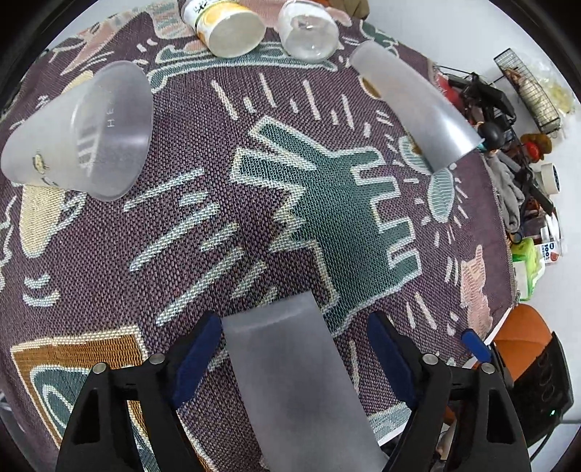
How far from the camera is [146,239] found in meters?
0.12

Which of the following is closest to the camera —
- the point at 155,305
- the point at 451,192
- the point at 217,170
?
the point at 155,305

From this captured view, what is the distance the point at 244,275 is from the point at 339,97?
0.21m

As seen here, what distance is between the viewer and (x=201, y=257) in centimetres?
13.5

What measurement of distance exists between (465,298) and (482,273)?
7.9 cm

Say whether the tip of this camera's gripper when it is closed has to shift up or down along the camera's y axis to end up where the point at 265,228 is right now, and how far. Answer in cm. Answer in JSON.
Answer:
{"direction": "up", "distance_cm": 5.1}

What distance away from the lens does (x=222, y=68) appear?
0.16 metres

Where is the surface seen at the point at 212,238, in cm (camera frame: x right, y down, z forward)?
(-5.2, -0.9, 13.9)

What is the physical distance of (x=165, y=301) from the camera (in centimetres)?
12.3

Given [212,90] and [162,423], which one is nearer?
[162,423]

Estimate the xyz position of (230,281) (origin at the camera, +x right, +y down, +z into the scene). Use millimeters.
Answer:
(-40, 19, 139)

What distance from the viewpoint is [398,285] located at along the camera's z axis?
18.1cm

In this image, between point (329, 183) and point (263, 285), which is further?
point (329, 183)

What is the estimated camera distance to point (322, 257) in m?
0.16

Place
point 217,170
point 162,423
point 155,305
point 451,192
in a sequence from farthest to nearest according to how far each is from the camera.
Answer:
point 451,192 → point 217,170 → point 155,305 → point 162,423

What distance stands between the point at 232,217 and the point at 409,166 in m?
0.20

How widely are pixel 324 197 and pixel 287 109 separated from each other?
91mm

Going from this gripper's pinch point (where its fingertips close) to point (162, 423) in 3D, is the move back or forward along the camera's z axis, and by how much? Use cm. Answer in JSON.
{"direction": "back", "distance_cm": 8.9}

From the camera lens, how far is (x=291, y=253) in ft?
0.51

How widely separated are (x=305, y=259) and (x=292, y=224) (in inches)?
1.04

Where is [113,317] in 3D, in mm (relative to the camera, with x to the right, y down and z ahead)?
(-119, 43, 108)

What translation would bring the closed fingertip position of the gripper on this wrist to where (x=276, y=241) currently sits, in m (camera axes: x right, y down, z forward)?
(-0.010, -0.042, 0.022)

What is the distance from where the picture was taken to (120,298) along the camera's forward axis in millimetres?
112

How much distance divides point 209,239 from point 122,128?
0.314 ft

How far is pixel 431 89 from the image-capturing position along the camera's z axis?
0.535ft

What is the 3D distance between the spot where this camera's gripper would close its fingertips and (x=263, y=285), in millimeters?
27

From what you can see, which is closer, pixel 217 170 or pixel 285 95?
pixel 217 170
